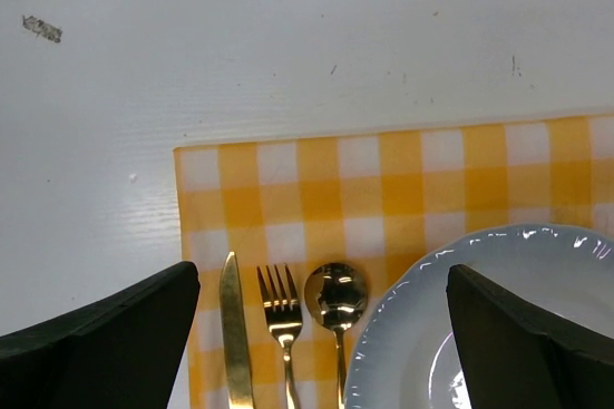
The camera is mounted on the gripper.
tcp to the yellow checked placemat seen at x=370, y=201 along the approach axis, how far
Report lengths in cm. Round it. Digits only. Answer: 10
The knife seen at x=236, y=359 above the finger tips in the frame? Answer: No.
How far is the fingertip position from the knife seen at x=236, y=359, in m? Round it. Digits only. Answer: 0.17
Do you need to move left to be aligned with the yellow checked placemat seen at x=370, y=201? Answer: No.
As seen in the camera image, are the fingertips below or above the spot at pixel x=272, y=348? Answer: Above.
